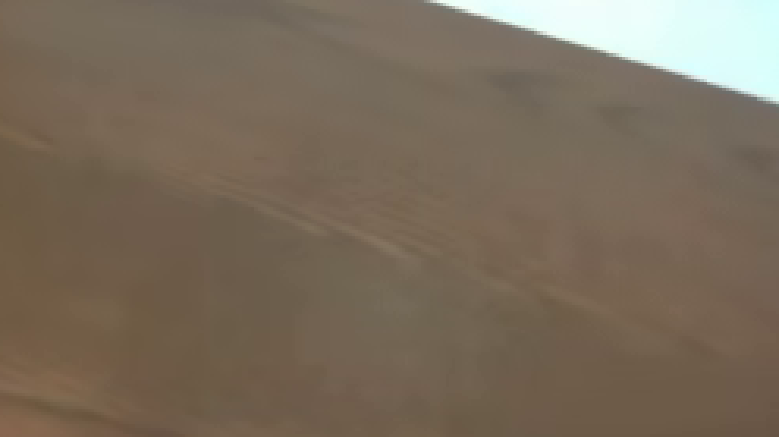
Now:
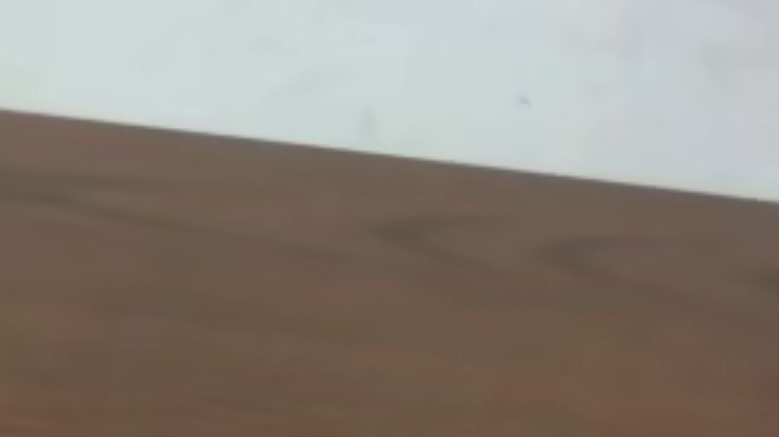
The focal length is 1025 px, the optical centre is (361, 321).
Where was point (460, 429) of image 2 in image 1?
[519, 207]
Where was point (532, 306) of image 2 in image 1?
[580, 144]
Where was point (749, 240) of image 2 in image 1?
[740, 124]
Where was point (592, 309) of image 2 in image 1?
[618, 152]
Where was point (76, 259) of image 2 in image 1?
[300, 66]
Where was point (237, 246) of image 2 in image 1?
[399, 74]
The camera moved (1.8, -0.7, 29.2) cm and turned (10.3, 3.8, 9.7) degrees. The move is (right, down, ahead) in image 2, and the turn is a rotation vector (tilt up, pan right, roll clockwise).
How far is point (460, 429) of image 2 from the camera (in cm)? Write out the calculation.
Match in image 1: (519, 207)
Lens distortion: small
With the camera's turn undone = (519, 207) rotated by (-10.3, -3.8, -9.7) degrees = (444, 372)
Disparity in y = 372 - 429 = -57 px
Pixels from centre = 372 - 321 = 51 px
Depth = (focal length * move down - pixels from centre * move ahead) / disparity = (1025 * (-0.7) - 51 * 29.2) / (-57) = (-717.5 - 1489.2) / (-57) = -2206.7 / (-57) = 38.7 cm
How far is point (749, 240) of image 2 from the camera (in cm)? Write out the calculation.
Match in image 1: (740, 124)
Lens distortion: small
With the camera's turn undone = (740, 124) rotated by (-10.3, -3.8, -9.7) degrees = (636, 259)
Disparity in x = 636 - 749 = -113 px
Pixels from centre = 636 - 361 = 275 px
Depth = (focal length * move right - pixels from centre * move ahead) / disparity = (1025 * 1.8 - 275 * 29.2) / (-113) = (1845 - 8030) / (-113) = -6185 / (-113) = 54.7 cm
